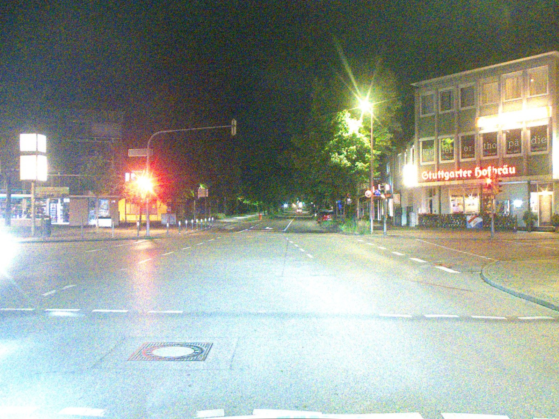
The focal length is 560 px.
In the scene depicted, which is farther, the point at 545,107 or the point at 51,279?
the point at 545,107

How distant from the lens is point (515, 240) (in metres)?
27.4

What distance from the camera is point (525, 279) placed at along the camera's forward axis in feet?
39.2

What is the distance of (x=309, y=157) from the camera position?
4410 cm

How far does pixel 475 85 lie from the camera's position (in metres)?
37.1

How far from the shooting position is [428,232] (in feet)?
116

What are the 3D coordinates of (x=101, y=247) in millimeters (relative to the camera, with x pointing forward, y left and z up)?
(24028, 7505, -1510)

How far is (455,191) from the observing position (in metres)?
43.2

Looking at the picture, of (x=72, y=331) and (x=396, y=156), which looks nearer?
(x=72, y=331)

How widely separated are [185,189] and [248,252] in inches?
1515

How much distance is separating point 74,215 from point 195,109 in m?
17.1

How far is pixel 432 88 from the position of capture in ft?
130

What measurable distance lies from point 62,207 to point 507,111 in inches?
1538

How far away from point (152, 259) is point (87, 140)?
38.5 meters

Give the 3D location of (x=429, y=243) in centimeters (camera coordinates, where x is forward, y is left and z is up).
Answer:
(2687, -719, -154)

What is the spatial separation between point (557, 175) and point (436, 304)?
2784 cm

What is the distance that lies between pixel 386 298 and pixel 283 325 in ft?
10.2

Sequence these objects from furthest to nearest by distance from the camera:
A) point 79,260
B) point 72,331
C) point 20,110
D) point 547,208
point 20,110 → point 547,208 → point 79,260 → point 72,331

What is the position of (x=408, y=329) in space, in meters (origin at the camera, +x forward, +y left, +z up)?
(7.31, -1.68, -1.49)

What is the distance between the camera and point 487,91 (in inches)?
1453

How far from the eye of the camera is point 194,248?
22.1 m

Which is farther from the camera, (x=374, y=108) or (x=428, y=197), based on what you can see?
(x=428, y=197)

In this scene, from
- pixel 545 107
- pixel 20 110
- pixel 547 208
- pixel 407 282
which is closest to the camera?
pixel 407 282
